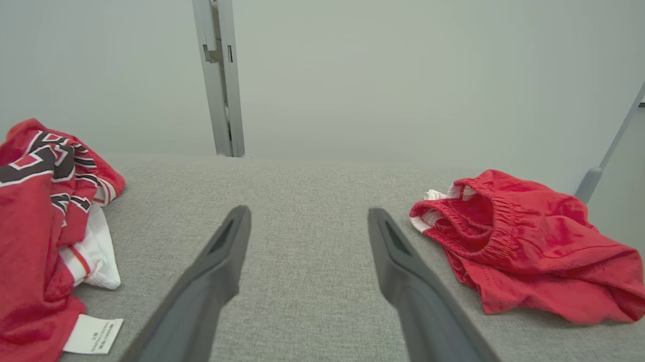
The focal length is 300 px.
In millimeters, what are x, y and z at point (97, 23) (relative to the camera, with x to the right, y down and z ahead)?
(-500, -354, 612)

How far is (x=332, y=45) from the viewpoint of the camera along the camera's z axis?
2.184 ft

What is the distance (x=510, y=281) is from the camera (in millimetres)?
238

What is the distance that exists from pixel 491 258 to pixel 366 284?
10.1cm

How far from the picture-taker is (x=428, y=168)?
0.47m

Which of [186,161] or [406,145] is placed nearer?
[186,161]

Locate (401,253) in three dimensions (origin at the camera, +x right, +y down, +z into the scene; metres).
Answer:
(0.022, 0.021, 0.085)

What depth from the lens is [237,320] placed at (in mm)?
210

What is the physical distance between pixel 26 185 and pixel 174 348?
24.4 cm

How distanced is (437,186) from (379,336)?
0.25 meters

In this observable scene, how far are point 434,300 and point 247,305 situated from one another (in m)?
0.18

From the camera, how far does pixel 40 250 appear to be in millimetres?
186

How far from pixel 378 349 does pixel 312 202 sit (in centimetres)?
17.9

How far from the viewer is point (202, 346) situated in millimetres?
64

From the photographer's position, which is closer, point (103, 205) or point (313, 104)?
point (103, 205)

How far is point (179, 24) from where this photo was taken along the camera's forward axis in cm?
62.6

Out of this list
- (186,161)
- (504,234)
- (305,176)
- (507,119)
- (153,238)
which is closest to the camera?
(504,234)

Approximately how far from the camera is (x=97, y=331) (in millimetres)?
190

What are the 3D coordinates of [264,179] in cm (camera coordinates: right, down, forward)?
(-7.7, -0.1, 39.1)

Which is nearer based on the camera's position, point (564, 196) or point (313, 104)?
point (564, 196)

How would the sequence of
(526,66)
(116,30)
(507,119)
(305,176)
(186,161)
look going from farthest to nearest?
(507,119), (526,66), (116,30), (186,161), (305,176)

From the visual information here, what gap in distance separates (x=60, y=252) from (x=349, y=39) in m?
0.64

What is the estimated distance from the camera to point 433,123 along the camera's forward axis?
76.2 cm
